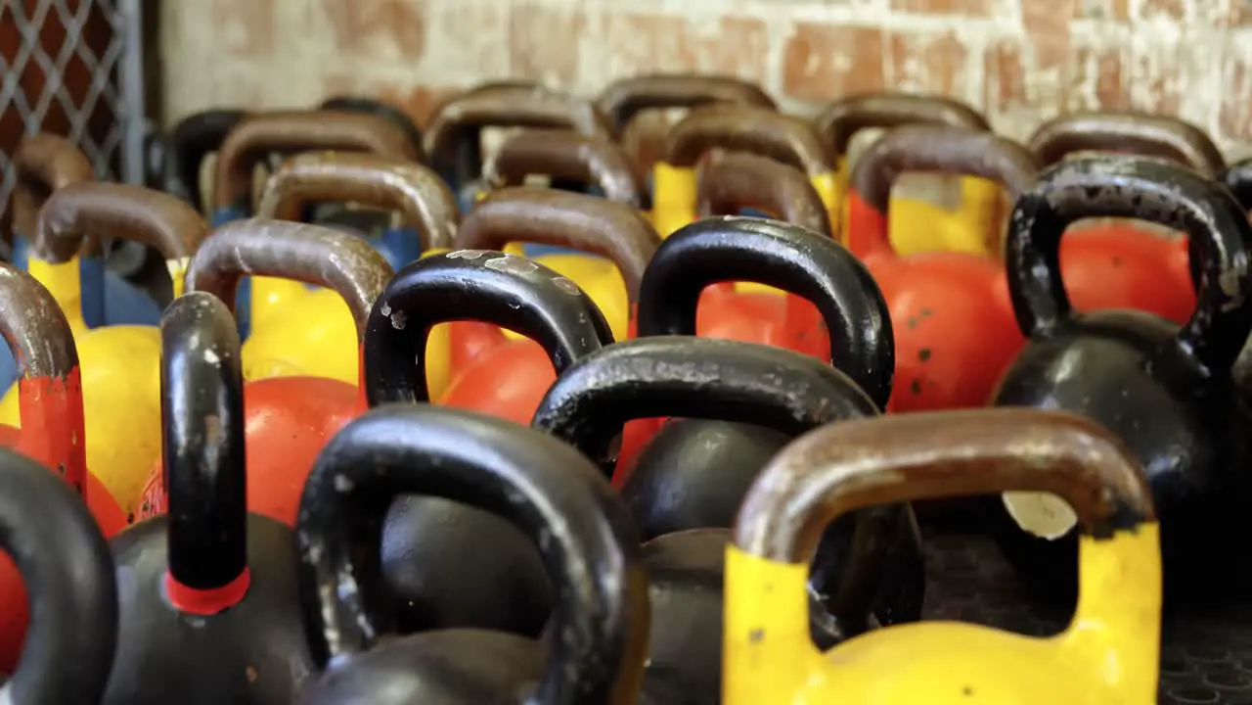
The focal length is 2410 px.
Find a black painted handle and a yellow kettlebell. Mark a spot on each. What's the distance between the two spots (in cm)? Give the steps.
Black painted handle: at (501, 491), depth ≈ 106.4 cm
Yellow kettlebell: at (940, 646), depth ≈ 110.8 cm
Gap in the image plane ≈ 21.3 cm
Depth gap = 110.8 - 106.4 = 4.4 cm
Total distance = √(gap in the image plane² + depth gap²) = √(21.3² + 4.4²) = 21.7 cm
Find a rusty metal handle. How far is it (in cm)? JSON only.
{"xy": [938, 473], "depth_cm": 107.4}
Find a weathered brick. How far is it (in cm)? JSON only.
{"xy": [832, 61], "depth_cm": 288.5}
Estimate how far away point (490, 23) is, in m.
3.409
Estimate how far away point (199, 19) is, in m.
3.745
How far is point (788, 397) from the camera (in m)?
1.156
